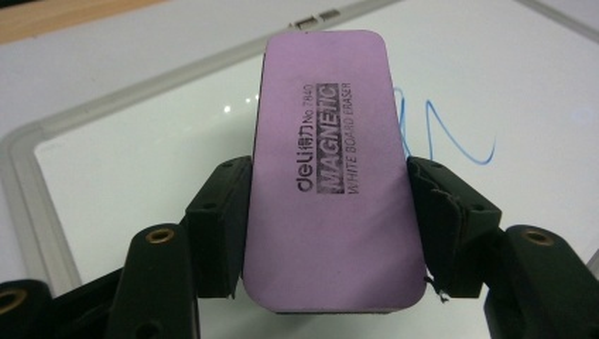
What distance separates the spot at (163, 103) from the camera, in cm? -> 19.9 centimetres
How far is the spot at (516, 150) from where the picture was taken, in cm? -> 19.9 centimetres
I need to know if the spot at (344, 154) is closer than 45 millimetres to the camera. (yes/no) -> No
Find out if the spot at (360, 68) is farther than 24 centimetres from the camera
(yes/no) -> No
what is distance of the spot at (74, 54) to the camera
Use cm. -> 23.5 centimetres
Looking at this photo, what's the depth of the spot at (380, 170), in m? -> 0.092 metres
